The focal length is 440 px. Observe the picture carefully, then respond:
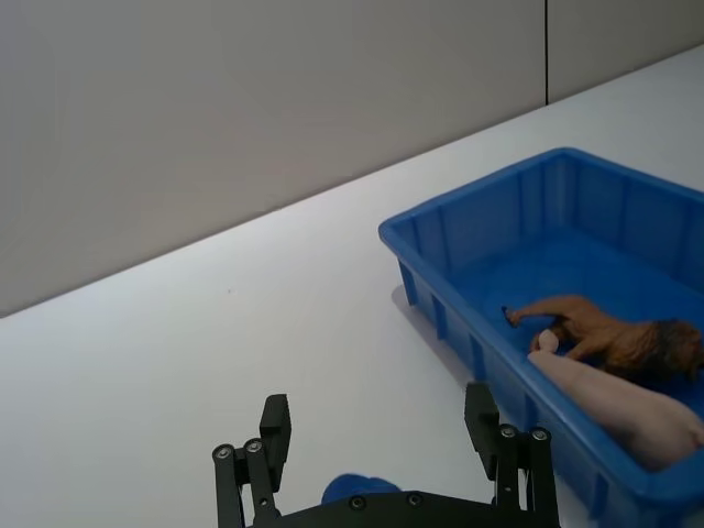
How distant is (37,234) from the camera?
1.497 feet

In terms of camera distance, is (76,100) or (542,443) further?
(76,100)

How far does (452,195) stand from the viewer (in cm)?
32.0

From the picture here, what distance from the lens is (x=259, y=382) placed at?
31.1cm

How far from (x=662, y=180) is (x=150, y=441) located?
1.234 feet

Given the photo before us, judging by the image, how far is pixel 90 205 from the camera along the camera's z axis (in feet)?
1.516

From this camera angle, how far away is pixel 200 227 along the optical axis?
51.8cm

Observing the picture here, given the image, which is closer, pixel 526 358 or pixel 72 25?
pixel 526 358

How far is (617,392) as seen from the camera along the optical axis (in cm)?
18.9

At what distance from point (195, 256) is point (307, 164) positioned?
17.3 cm

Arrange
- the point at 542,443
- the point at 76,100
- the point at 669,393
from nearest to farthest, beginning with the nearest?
1. the point at 542,443
2. the point at 669,393
3. the point at 76,100

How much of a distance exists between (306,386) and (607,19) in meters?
0.623

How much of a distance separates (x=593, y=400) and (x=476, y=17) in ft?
1.600

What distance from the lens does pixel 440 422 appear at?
0.261 meters

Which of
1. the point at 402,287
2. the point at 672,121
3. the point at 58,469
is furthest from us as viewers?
the point at 672,121

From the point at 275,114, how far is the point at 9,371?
0.357 meters

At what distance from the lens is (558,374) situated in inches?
8.09

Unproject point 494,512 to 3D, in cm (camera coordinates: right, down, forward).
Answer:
(3.8, 6.8, 11.5)

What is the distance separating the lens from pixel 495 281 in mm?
329

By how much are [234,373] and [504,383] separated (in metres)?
0.192

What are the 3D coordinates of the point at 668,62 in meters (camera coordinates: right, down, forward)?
(0.461, -0.286, 0.630)

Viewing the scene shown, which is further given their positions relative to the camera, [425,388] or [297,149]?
[297,149]

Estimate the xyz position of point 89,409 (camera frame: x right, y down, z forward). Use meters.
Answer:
(-0.196, 0.113, 0.319)
